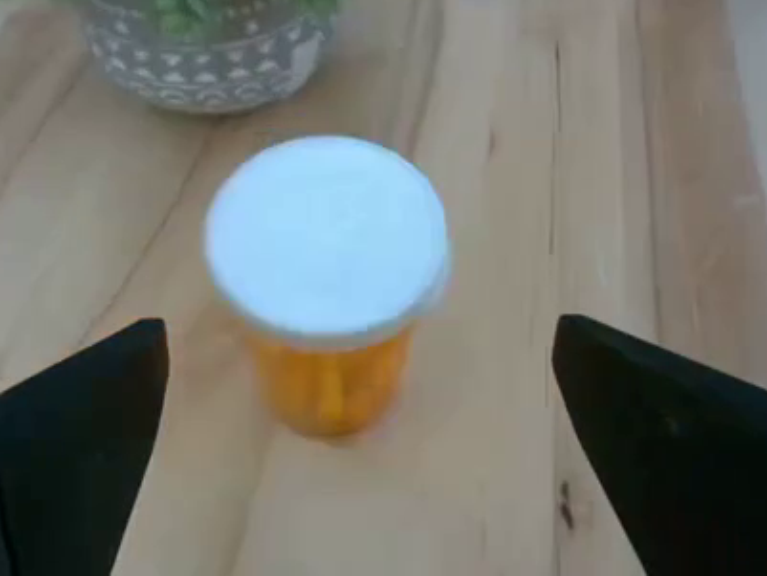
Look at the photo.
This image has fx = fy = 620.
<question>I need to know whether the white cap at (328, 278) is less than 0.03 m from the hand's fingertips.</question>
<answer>yes</answer>
